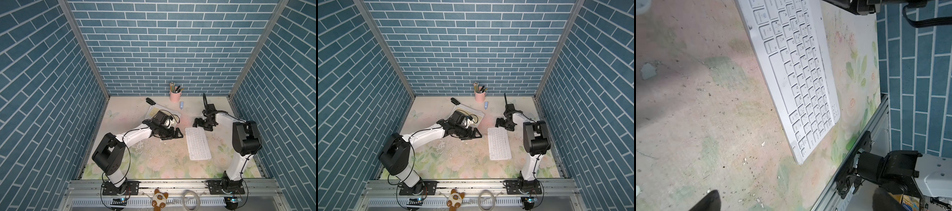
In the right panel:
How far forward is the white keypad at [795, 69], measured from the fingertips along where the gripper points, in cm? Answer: 17.0cm
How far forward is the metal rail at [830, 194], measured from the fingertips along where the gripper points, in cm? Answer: 16.4cm
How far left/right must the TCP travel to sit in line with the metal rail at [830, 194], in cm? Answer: right 7.5cm
